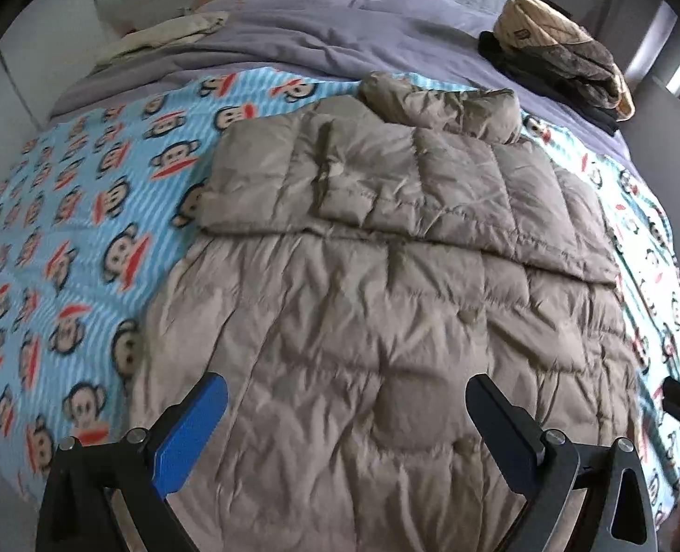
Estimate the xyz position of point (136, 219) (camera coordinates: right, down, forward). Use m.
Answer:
(-0.256, -0.075, 0.293)

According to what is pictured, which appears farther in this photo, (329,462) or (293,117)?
(293,117)

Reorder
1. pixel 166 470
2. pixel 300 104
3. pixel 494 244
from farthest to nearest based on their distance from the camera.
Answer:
pixel 300 104 > pixel 494 244 > pixel 166 470

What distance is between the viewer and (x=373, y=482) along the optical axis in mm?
165

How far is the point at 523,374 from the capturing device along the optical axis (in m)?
0.201

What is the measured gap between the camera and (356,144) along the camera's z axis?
0.283 metres

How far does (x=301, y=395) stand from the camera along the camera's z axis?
20.0 centimetres

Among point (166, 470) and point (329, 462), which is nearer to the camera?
point (166, 470)

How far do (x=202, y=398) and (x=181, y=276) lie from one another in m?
0.192

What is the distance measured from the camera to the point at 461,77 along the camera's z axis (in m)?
0.451

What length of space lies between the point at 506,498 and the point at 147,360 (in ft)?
1.034

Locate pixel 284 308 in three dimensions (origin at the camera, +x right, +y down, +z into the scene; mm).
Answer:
(-44, 26, 227)

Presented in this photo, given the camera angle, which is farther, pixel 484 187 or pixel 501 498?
pixel 484 187

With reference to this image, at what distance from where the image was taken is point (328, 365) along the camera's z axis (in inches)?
8.04

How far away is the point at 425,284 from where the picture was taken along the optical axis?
23.5 centimetres

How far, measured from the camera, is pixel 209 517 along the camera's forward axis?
5.70 inches

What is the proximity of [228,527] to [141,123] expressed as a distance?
1.940 ft

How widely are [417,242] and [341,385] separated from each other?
141mm

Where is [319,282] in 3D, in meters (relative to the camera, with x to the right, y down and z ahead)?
(-0.016, 0.005, 0.235)

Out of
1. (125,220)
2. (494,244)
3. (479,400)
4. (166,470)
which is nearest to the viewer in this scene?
(166,470)

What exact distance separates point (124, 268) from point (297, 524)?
0.314 metres

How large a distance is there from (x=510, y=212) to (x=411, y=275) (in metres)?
0.132

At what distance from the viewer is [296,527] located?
0.146 meters
